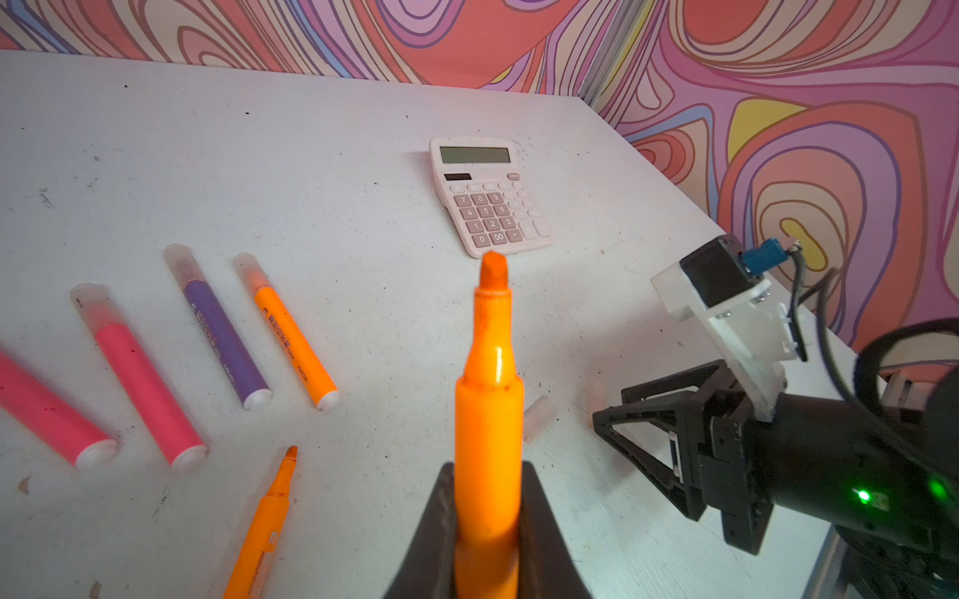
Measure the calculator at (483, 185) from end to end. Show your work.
Actual size ~ 14.9 cm
Endpoints: (460, 136), (514, 252)
Apparent size = sqrt((514 - 460)**2 + (252 - 136)**2) = 128 px
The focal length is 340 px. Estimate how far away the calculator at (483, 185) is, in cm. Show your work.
Depth = focal length * actual size / apparent size = 340 * 14.9 / 128 = 39.6 cm
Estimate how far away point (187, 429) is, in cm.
18.7
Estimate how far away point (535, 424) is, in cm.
26.3
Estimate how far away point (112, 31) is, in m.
0.37
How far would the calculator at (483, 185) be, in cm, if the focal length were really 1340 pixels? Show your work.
Depth = focal length * actual size / apparent size = 1340 * 14.9 / 128 = 156.0 cm
